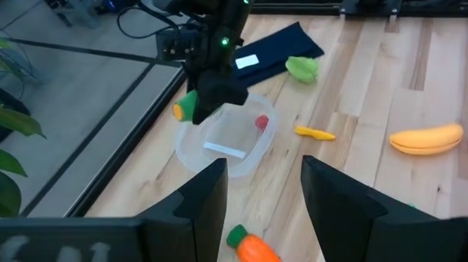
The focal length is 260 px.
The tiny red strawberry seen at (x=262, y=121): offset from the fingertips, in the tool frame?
30 mm to the right, 96 mm down, 333 mm forward.
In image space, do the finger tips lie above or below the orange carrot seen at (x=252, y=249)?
Above.
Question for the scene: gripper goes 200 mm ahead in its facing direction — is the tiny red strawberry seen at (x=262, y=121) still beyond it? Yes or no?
Yes.
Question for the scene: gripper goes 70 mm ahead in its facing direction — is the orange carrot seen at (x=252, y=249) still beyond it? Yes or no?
Yes.
